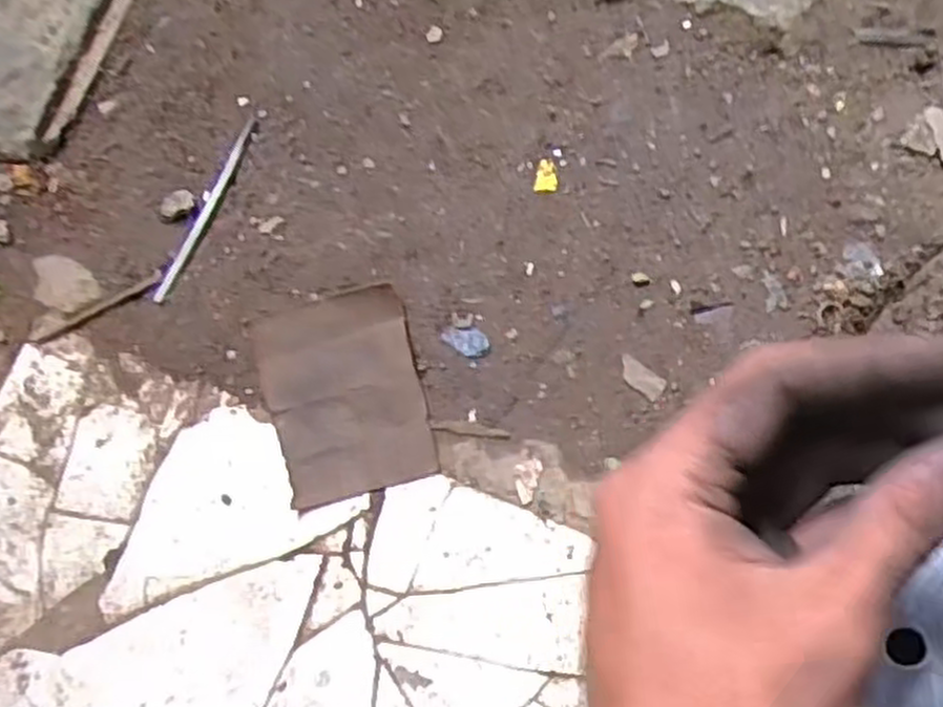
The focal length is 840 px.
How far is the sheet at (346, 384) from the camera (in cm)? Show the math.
Edge pixels: (317, 301), (372, 492)
True size: about 9.8 cm
Apparent size = sqrt((372 - 317)^2 + (492 - 301)^2) = 199 px
Depth = focal length * true size / apparent size = 840 * 9.8 / 199 = 41.4 cm
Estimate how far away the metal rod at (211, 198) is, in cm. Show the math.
Edge pixels: (257, 117), (157, 303)
True size: about 10.8 cm
Apparent size = sqrt((257 - 157)^2 + (303 - 117)^2) = 211 px
Depth = focal length * true size / apparent size = 840 * 10.8 / 211 = 43.0 cm
